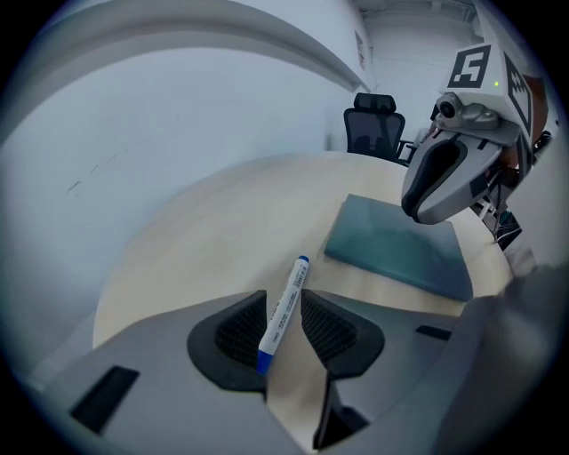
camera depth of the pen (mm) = 136
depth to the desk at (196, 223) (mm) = 271
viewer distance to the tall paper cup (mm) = Not in view
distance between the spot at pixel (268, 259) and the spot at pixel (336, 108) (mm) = 1802
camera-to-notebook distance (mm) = 148
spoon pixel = No spoon in view
